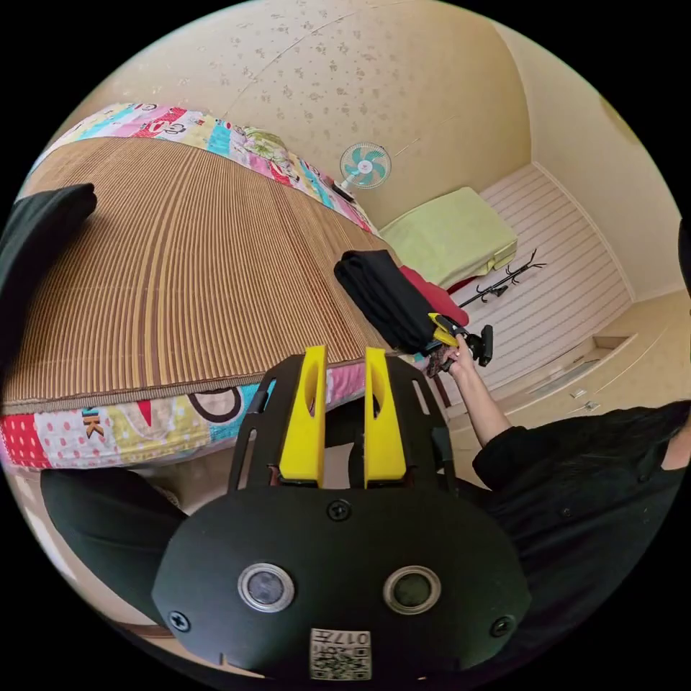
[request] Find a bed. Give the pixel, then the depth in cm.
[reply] (180, 286), 23.6 centimeters
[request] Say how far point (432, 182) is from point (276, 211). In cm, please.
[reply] 195.5 centimeters
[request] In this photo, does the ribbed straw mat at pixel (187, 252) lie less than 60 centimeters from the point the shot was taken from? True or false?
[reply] true
